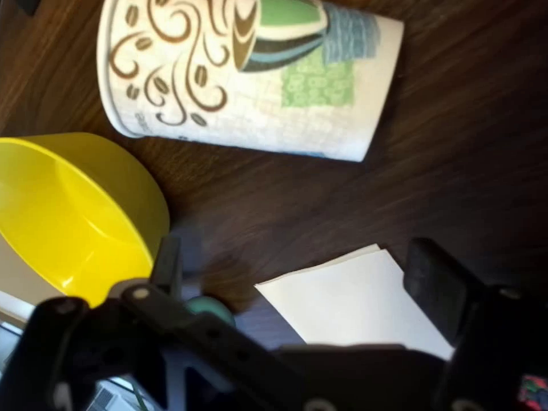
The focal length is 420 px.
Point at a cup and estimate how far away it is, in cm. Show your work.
Pixel: (259, 75)
Endpoints: (97, 54), (389, 86)
Apparent size = √((389 − 97)² + (86 − 54)²) = 294 px
True size ≈ 11.9 cm
Distance = focal length × true size ÷ apparent size = 420 × 11.9 ÷ 294 = 17.0 cm
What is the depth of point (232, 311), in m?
0.408
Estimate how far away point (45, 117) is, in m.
0.359
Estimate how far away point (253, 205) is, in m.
0.307
